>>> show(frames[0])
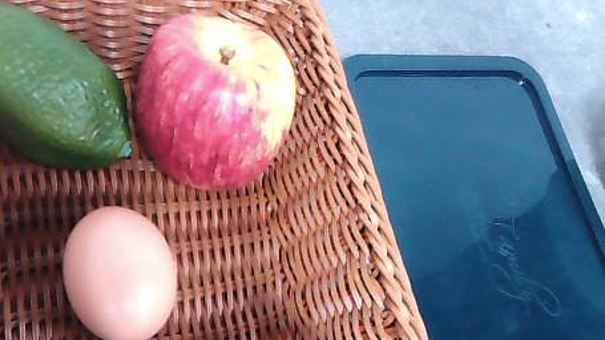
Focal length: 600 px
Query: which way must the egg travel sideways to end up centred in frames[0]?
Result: right
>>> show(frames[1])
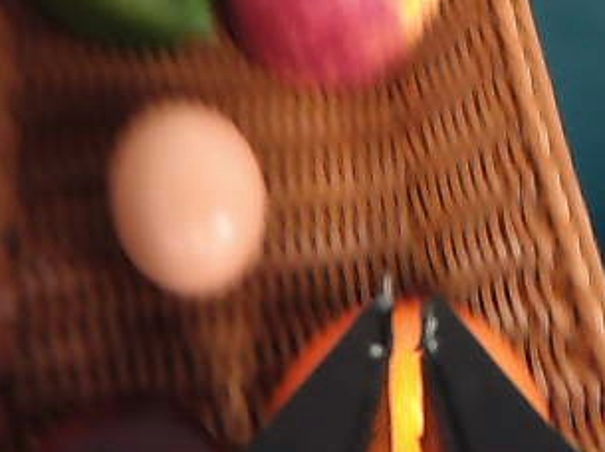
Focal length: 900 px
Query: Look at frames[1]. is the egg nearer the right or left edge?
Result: left
